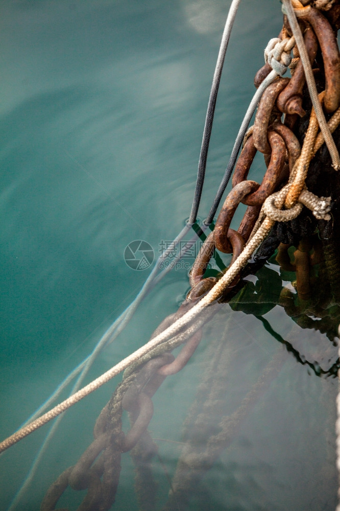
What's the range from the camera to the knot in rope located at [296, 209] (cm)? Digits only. 75.1
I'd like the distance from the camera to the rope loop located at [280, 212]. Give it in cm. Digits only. 74.4
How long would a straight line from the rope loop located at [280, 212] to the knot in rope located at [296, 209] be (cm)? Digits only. 3.3
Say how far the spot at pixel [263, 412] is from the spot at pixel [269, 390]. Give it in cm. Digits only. 4.5
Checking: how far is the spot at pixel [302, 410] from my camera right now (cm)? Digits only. 78.9
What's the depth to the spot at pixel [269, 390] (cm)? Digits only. 82.6
